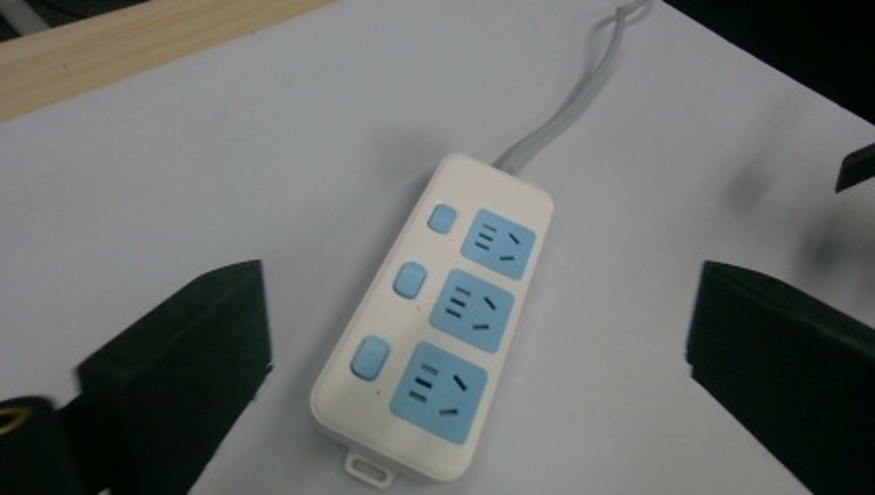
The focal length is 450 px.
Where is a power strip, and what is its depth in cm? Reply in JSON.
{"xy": [405, 386], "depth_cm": 18.9}
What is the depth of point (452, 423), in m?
0.185
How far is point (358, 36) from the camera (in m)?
0.349
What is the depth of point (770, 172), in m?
0.362
